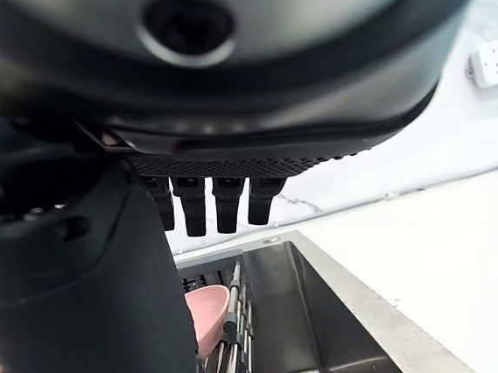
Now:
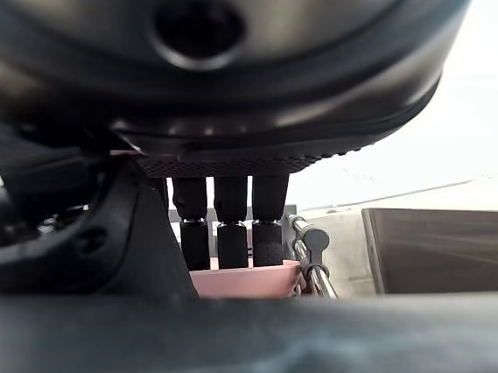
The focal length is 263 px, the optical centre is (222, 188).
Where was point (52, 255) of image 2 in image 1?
on the gripper
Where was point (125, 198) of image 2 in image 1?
on the gripper
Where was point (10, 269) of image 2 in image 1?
on the gripper
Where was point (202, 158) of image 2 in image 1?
on the gripper
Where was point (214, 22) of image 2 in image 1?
on the gripper
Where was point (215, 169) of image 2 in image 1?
on the gripper
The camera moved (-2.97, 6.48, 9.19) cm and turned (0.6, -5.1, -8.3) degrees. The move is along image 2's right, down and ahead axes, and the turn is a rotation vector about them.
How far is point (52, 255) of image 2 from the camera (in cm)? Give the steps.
Match in image 1: it moves with the camera, so can't triangulate
Depth by eye: about 4.9 cm
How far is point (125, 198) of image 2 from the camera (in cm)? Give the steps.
Match in image 1: it moves with the camera, so can't triangulate
Depth by eye: about 5.9 cm
